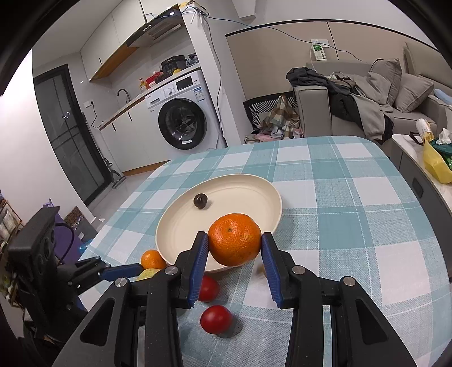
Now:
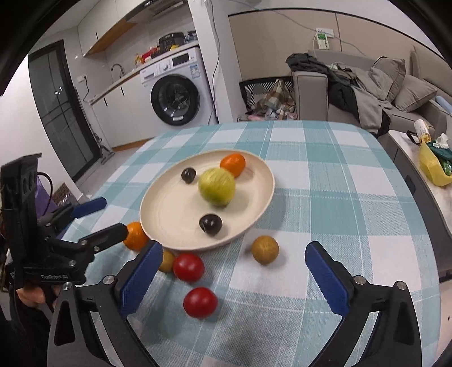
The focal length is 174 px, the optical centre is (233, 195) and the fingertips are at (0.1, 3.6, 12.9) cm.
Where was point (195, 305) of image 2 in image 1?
[211, 322]
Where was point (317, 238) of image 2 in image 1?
[325, 253]
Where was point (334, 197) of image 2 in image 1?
[340, 212]
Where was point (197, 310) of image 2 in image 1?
[212, 326]
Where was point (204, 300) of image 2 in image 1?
[219, 317]
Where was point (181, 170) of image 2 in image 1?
[193, 196]
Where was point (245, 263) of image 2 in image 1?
[258, 282]
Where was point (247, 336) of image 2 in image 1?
[260, 349]
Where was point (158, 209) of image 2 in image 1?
[173, 234]
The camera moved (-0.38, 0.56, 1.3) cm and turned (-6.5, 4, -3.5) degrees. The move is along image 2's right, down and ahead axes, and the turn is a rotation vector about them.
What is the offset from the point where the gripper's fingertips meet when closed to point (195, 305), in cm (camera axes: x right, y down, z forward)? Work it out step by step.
Match in image 1: (211, 322)
Lens distortion: too large to triangulate
Depth by eye ~ 12.3 cm
Right of the camera ~ -3.2 cm
Down from the camera ~ 9.3 cm
Offset = (right, down, depth) - fingertips = (-3.2, 9.3, 12.3) - (0.1, 3.6, 12.9) = (-3.3, 5.7, -0.6) cm
Between the fingers? no
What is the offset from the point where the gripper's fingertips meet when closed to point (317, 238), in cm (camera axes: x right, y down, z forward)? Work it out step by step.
Match in image 1: (325, 253)
Lens distortion: too large to triangulate
Depth by eye ~ 16.9 cm
Right of the camera ~ 9.2 cm
Down from the camera ~ 4.7 cm
Offset = (right, down, depth) - fingertips = (9.2, 4.7, 16.9) - (0.1, 3.6, 12.9) = (9.1, 1.1, 4.0) cm
Between the fingers? no
